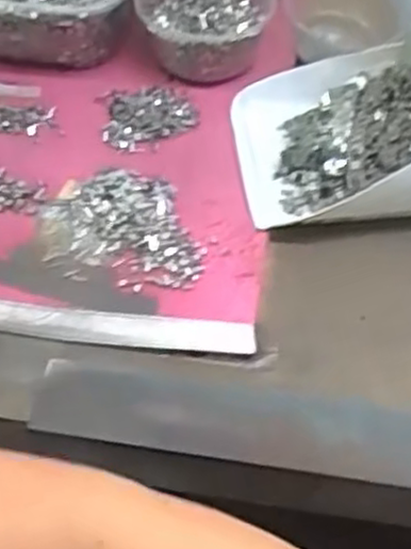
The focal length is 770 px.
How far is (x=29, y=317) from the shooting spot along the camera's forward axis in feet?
1.67

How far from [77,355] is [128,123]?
208mm

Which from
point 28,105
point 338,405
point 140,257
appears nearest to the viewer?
point 338,405

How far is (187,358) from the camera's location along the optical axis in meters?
0.49

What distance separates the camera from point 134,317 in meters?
0.50

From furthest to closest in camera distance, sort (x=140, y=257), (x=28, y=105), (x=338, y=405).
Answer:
1. (x=28, y=105)
2. (x=140, y=257)
3. (x=338, y=405)

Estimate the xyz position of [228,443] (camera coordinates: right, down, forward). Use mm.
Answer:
(13, 99, 452)

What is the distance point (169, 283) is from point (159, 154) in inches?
5.06

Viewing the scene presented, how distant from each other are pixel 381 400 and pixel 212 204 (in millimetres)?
187

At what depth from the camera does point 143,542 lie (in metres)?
0.31

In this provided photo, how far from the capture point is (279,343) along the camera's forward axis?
19.73 inches

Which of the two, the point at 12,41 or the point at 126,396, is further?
the point at 12,41

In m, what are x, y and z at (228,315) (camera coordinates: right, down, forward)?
(0.015, 0.026, 0.500)

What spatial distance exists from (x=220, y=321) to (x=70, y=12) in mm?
284

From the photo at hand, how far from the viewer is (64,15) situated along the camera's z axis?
606 mm

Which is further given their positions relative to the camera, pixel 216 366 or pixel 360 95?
pixel 360 95

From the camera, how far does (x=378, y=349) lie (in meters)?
0.50

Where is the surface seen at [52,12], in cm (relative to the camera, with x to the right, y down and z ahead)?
(-12.2, -20.9, 60.8)

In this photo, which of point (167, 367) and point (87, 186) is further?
point (87, 186)

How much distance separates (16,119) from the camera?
2.052ft

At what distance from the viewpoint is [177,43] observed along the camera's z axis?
63.6cm

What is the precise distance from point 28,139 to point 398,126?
0.29 meters

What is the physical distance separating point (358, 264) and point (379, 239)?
0.088 feet
